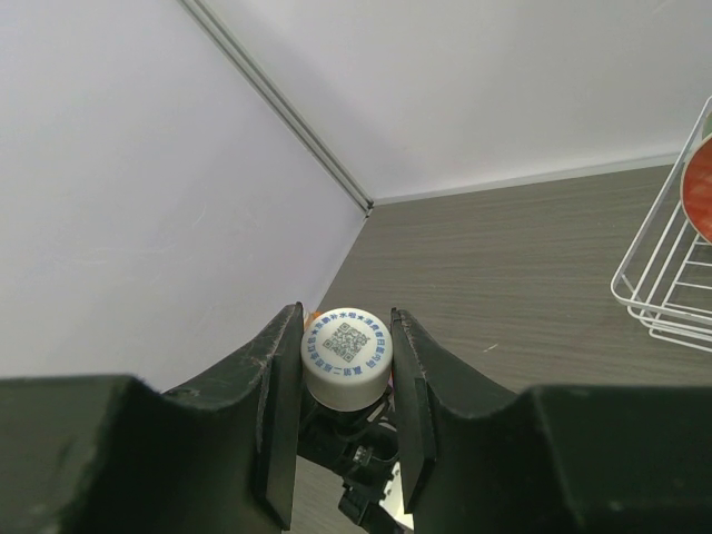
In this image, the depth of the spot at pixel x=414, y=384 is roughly 9.3 centimeters.
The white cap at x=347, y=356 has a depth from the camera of 12.9 centimeters.
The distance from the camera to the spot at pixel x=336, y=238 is 107.0 centimeters.
